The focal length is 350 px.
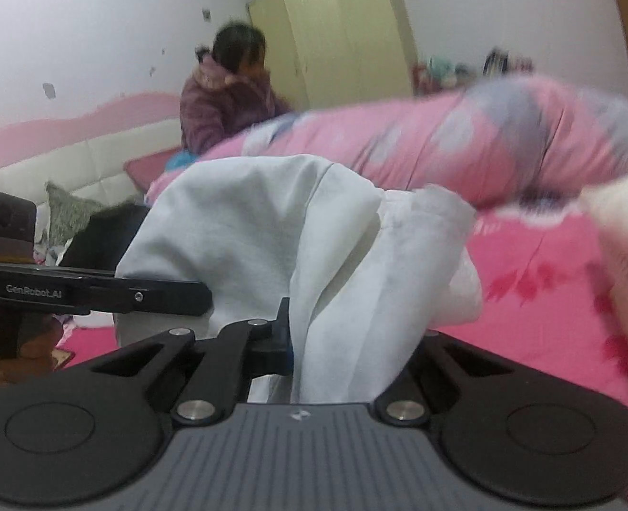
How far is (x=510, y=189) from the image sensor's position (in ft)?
2.25

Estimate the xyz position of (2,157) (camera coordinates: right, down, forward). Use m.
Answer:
(-1.293, -0.376, 1.024)

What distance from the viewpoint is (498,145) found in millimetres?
633

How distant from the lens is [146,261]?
0.16 m

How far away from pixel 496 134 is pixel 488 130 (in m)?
0.02

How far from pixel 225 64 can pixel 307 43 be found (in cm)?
127.7

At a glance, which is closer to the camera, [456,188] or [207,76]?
[456,188]

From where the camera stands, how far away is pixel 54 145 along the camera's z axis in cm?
122.1

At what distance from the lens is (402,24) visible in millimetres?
1921

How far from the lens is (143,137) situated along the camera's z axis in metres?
1.58

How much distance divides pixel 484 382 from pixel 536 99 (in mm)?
790

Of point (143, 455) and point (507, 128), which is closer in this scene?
point (143, 455)

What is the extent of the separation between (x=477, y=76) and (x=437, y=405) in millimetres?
2372

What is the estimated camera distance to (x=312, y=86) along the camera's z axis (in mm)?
2211

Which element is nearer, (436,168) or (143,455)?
(143,455)

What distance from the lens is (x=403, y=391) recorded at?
6.7cm

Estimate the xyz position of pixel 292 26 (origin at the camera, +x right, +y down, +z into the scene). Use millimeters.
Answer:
(-133, -1539, 2067)
